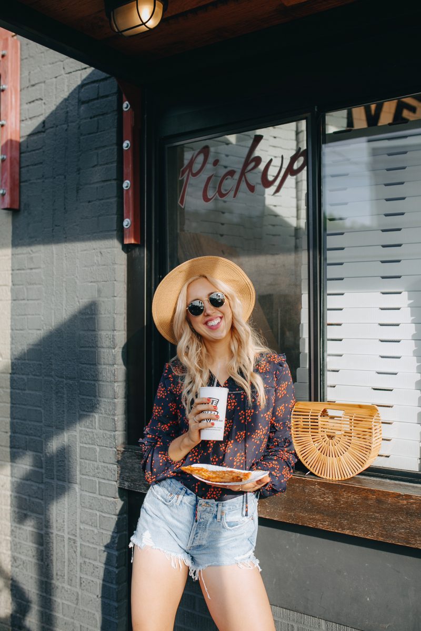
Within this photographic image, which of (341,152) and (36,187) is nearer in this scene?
(341,152)

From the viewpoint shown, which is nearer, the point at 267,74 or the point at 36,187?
the point at 267,74

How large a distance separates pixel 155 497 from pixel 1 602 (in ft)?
6.77

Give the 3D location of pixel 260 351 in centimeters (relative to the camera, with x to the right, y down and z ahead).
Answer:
(23, 16, 246)

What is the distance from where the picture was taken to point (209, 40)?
9.06 ft

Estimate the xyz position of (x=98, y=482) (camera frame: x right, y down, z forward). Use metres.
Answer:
(-0.66, 0.99, 3.24)

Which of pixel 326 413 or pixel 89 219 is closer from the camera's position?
pixel 326 413

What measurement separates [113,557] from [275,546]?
1022mm

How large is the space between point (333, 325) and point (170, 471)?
43.9 inches

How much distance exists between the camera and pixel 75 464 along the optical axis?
11.0ft

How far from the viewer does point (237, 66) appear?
288cm

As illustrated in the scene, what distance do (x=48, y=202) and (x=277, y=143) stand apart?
5.03 feet

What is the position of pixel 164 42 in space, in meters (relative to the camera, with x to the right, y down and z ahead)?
(-0.23, -1.38, 2.77)

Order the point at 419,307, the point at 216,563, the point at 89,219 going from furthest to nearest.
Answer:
the point at 89,219 → the point at 419,307 → the point at 216,563

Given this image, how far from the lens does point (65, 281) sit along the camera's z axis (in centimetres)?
341

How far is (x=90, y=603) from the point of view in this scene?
3254 millimetres

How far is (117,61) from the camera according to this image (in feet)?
9.46

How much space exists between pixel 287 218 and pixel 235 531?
157 centimetres

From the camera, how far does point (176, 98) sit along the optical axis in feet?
10.3

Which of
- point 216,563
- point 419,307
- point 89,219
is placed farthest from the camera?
point 89,219

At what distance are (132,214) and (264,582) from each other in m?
2.07

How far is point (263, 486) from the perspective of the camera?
7.31ft

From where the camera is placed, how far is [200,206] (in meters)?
3.18
